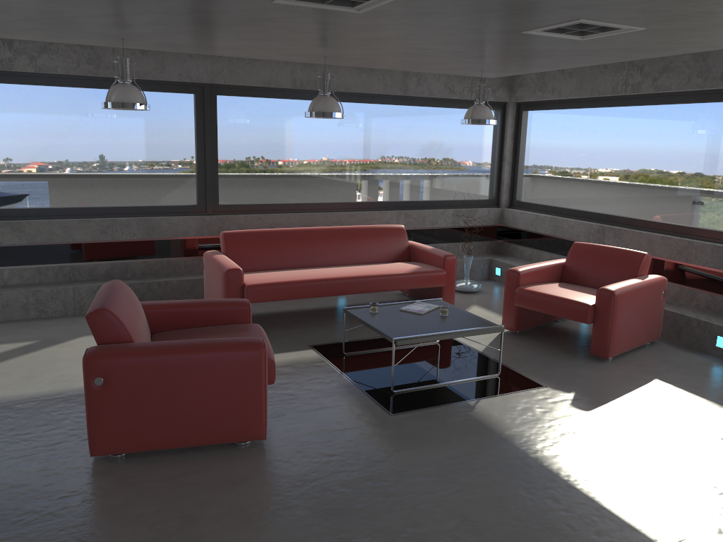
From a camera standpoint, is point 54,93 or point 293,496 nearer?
point 293,496

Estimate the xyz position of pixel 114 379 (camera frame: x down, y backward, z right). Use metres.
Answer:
(0.61, -3.55, -1.40)

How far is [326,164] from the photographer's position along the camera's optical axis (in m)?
7.96

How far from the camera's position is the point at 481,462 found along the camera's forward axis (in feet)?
12.3

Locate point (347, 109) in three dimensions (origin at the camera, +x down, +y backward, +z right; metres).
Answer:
(-2.05, -7.93, -0.18)

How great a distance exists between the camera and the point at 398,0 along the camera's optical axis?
3465 mm

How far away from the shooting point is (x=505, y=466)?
3.73 metres

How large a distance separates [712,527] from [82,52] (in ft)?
21.9

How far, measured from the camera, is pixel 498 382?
16.5ft

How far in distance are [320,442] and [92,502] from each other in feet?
4.40

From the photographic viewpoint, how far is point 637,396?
482 cm

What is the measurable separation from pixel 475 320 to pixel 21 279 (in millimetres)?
4741

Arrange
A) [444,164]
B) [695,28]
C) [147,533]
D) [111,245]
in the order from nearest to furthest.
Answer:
[147,533]
[695,28]
[111,245]
[444,164]

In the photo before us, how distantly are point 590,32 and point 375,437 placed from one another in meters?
3.15

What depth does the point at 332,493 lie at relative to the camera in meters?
3.39

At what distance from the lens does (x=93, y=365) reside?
11.5ft

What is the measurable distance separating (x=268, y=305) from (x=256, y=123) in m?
2.20

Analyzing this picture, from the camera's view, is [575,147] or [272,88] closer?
[272,88]

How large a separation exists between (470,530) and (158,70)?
5727mm

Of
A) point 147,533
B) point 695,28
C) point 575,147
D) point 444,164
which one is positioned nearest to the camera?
point 147,533

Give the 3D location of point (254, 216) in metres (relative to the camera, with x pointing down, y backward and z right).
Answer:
(-0.66, -7.54, -1.29)

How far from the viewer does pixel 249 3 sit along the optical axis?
364 cm
